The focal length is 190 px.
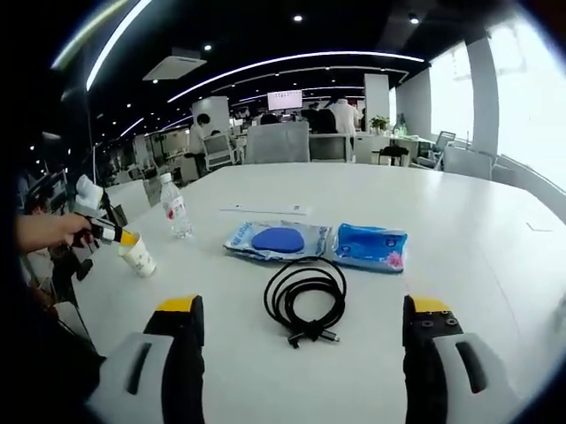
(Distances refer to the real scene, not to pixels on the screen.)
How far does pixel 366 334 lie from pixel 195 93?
21.420 ft

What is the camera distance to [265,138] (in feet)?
4.150

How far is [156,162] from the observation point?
4.120 meters

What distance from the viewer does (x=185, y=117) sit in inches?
184.36

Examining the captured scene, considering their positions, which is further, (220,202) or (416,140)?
(416,140)

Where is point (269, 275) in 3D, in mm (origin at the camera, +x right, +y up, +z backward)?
(-52, -109, -330)

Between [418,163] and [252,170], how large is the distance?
2.213 meters

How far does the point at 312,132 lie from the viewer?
5.502 ft

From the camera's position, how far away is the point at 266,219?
0.517 metres

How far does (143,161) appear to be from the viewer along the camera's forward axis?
3853 mm

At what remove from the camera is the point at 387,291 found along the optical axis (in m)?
0.267

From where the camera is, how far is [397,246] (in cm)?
31.8

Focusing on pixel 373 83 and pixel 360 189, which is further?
pixel 373 83

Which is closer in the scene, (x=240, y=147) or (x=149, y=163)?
(x=240, y=147)

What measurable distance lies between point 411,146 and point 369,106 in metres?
2.615

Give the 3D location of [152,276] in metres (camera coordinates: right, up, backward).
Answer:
(-0.338, -0.140, -0.319)

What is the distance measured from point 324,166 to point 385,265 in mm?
801
